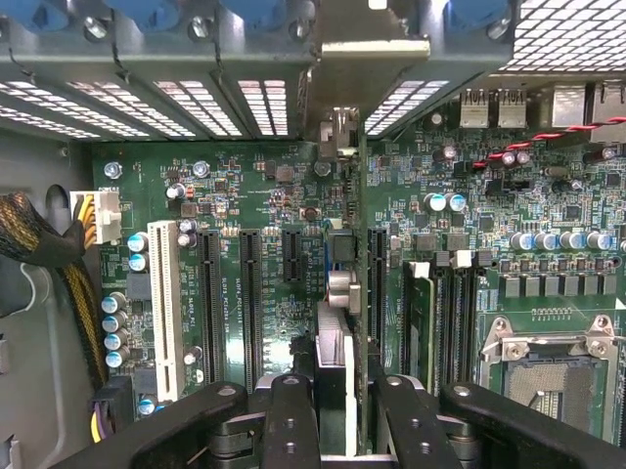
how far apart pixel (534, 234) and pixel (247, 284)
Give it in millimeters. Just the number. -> 148
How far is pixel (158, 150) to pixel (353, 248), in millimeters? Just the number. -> 114
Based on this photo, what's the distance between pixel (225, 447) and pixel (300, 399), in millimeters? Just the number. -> 21
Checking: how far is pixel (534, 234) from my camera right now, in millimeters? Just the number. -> 196
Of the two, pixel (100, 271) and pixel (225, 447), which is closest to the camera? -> pixel (225, 447)
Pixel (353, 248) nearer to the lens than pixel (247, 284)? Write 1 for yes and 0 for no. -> 1
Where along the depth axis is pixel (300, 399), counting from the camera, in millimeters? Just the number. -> 96
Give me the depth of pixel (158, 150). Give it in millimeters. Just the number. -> 183
